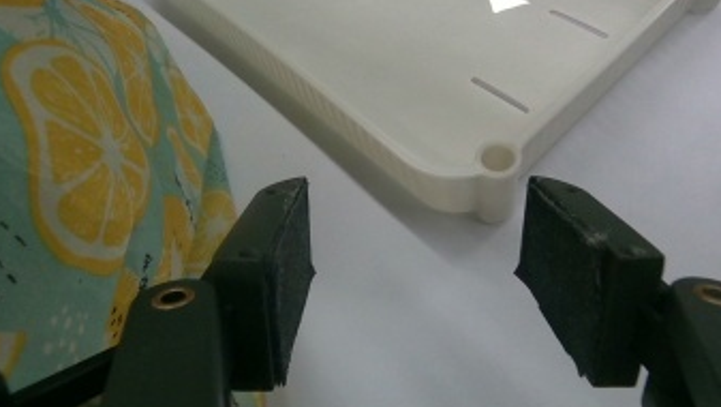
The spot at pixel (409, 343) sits 0.18 m from the camera.
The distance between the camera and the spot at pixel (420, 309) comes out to 0.19 m.
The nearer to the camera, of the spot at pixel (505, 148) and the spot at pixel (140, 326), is the spot at pixel (140, 326).
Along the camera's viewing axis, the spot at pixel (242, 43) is 0.26 m out.
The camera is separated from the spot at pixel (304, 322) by 0.20 m.
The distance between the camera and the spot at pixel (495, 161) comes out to 0.17 m.
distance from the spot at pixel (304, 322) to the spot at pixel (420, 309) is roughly 0.05 m
